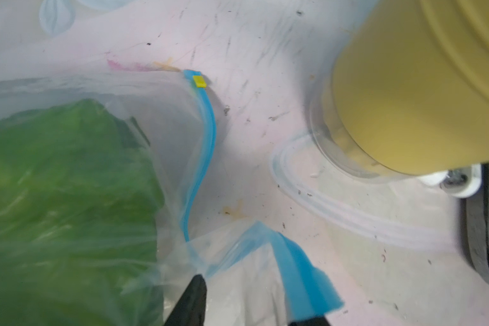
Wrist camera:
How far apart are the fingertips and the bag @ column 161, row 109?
about 13.5 centimetres
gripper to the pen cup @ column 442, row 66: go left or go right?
right
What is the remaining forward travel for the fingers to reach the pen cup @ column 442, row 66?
about 2.4 centimetres
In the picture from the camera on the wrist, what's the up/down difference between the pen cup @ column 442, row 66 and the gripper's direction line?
up: 8.0 centimetres
